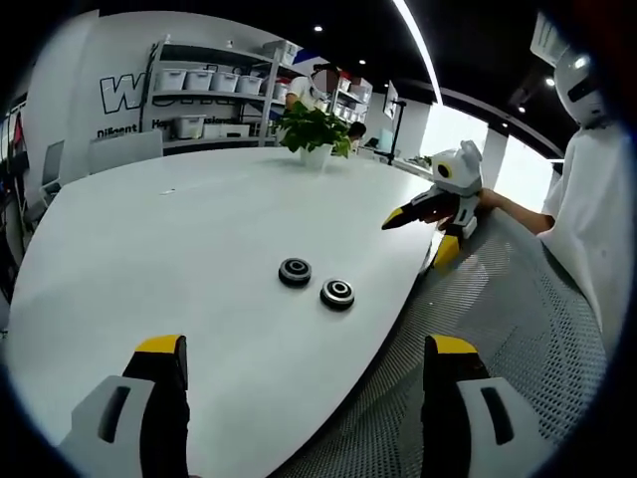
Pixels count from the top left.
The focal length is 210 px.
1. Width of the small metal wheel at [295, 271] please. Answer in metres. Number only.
0.042
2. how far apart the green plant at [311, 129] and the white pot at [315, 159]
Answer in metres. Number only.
0.141
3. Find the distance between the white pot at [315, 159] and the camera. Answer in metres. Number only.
0.900
